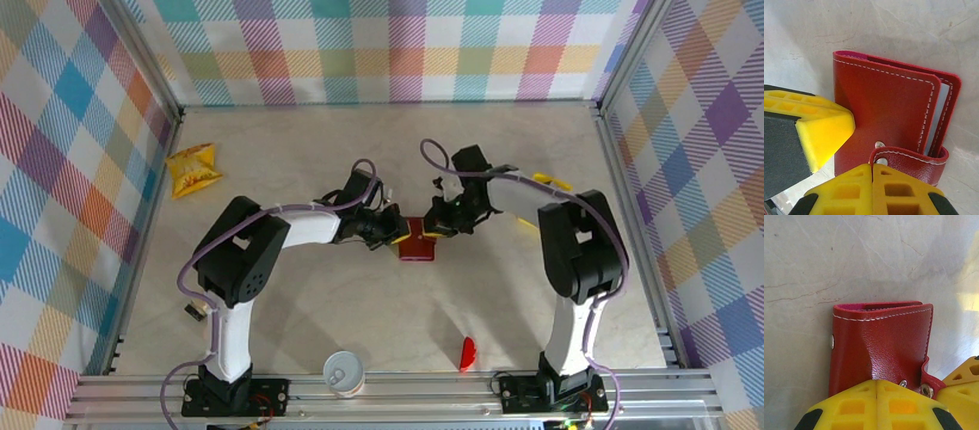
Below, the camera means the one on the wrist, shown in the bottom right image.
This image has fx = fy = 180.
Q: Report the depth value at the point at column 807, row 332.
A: 2.9 inches
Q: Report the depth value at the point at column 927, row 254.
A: 5.0 inches
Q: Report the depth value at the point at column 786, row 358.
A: 2.7 inches
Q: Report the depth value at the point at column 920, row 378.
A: 4.9 inches
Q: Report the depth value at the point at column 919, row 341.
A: 4.4 inches
